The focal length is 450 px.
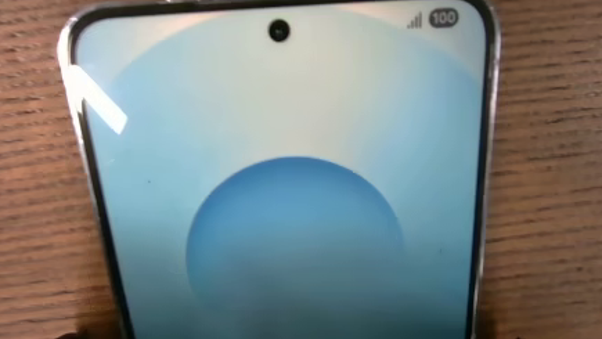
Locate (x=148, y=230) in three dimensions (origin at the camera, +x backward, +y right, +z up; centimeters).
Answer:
(-8.3, -2.8, -1.1)

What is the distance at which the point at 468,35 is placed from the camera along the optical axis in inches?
2.99

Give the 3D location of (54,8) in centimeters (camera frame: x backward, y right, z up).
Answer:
(-8.0, -4.3, 2.8)

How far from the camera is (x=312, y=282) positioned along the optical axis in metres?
0.086

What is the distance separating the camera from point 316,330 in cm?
8.9

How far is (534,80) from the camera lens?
0.086 metres

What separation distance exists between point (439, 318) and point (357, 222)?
0.028 meters

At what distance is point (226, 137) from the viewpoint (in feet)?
0.257

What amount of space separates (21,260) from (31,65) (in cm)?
4.0

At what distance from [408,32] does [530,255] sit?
2.21 inches

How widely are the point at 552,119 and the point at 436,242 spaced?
3.4cm

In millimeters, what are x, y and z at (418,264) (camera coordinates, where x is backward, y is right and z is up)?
(-86, 23, -19)

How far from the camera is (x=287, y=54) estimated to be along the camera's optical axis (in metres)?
0.075

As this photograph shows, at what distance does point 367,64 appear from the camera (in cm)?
7.6

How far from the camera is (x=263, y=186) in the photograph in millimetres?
81

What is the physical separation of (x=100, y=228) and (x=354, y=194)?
0.158 feet

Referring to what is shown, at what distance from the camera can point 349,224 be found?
0.083 meters

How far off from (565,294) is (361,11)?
77mm
